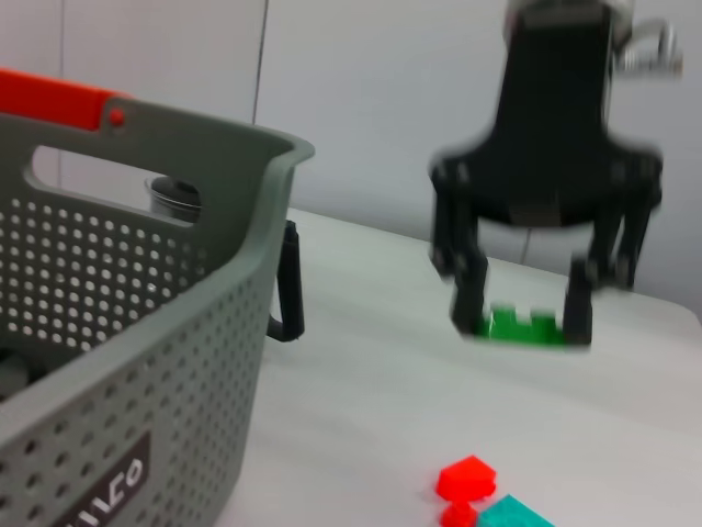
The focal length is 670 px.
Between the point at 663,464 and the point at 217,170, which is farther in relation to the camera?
the point at 663,464

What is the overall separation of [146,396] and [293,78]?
71.3cm

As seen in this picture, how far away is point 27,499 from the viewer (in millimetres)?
167

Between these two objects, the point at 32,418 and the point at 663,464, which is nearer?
the point at 32,418

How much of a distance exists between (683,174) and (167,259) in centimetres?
65.8

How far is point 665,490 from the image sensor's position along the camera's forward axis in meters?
0.444

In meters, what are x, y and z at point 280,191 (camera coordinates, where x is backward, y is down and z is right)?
(-0.270, -0.031, -0.026)

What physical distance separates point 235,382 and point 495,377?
0.992 ft

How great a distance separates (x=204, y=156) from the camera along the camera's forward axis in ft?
1.173

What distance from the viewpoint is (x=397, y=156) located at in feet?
2.849

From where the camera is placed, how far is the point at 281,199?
27.6 centimetres

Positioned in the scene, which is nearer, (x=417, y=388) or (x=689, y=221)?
(x=417, y=388)

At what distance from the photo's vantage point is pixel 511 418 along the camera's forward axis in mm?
494

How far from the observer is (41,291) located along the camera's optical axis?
40.9 cm

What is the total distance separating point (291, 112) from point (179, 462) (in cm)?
68.5

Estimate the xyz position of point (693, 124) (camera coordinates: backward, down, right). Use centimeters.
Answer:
(-77.6, -16.5, 40.2)

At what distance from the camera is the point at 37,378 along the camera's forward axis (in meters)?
0.427
